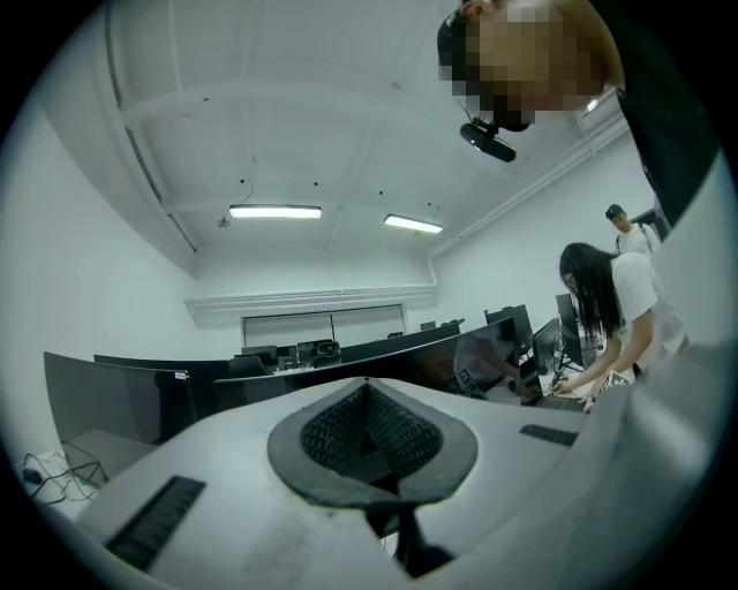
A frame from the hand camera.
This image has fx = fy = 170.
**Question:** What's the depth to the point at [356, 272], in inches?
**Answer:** 151.0

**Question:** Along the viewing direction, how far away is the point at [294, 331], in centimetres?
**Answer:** 347.4

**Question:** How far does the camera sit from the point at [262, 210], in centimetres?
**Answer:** 188.7

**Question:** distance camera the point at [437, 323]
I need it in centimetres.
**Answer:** 455.8

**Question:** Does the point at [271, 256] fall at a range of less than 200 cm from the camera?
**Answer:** No.

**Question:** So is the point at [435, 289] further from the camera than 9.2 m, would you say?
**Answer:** No.

